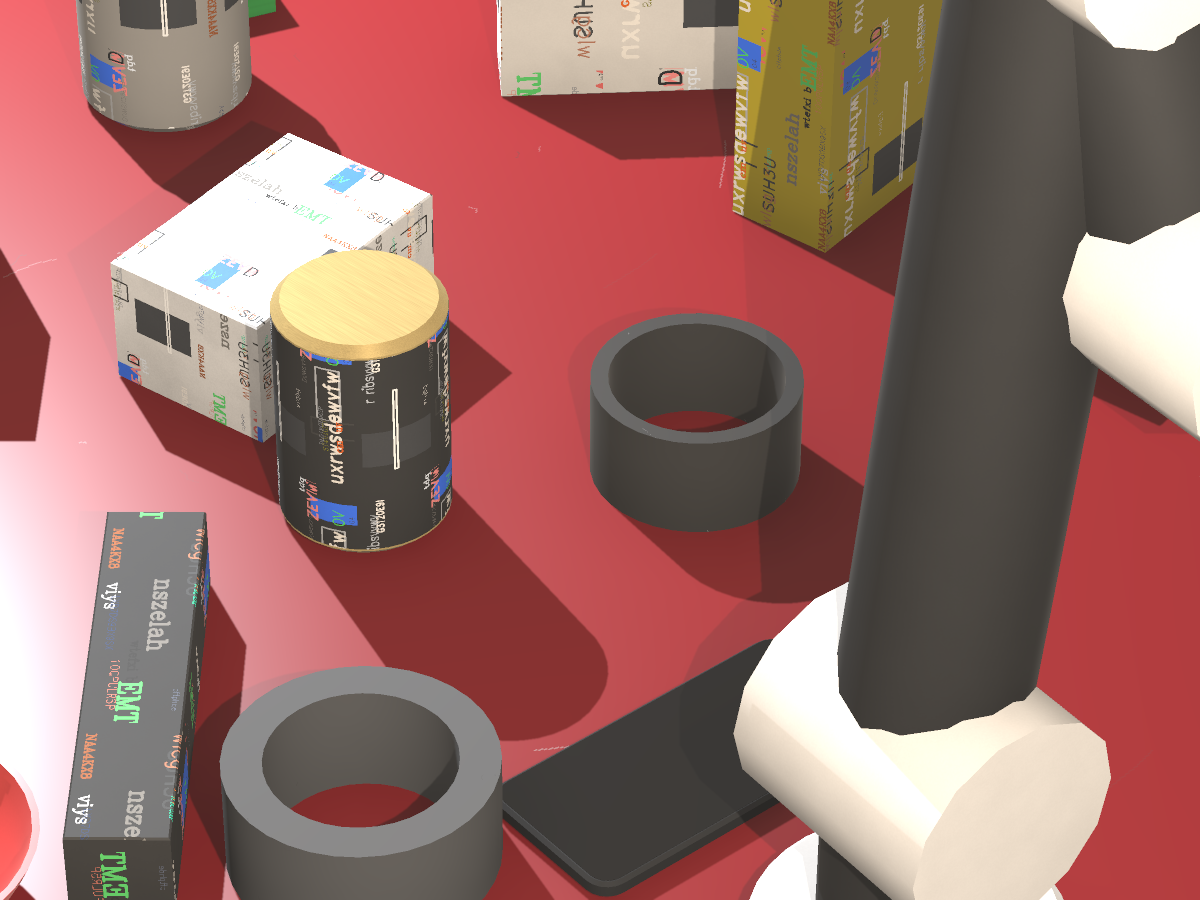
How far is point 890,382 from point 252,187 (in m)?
0.544

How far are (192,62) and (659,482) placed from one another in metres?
0.364

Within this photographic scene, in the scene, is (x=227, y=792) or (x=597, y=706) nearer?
(x=227, y=792)

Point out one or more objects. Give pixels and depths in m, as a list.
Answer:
- phone (644, 784): 1.745 m
- can (362, 400): 1.812 m

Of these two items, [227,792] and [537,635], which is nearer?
[227,792]

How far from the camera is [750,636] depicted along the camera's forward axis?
1827 mm

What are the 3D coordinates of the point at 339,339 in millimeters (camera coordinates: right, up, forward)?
(-106, 45, 1802)

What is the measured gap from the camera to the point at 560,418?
1940 millimetres

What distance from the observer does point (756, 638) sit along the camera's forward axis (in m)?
1.826

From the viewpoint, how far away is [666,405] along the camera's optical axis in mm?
1940

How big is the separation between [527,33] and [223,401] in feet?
0.949

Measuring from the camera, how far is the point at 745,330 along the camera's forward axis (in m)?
1.911

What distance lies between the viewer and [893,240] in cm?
204.5

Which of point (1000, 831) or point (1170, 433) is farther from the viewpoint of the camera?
point (1170, 433)

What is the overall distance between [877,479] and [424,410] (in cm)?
35.8

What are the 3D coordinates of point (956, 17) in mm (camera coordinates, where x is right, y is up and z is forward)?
(114, 138, 1410)

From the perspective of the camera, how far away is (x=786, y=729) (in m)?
1.582

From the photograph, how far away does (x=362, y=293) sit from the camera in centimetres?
182.6
